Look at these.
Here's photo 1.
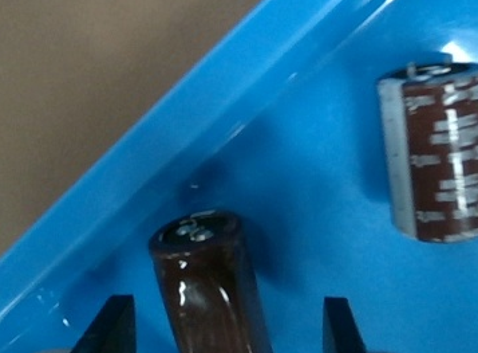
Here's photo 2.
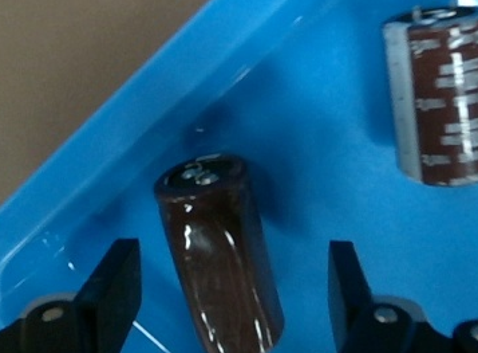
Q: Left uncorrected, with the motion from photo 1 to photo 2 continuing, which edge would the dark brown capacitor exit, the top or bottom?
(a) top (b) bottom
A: (a) top
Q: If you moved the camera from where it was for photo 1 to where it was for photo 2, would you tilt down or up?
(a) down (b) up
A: (a) down
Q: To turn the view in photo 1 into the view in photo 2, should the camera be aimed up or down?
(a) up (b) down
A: (b) down
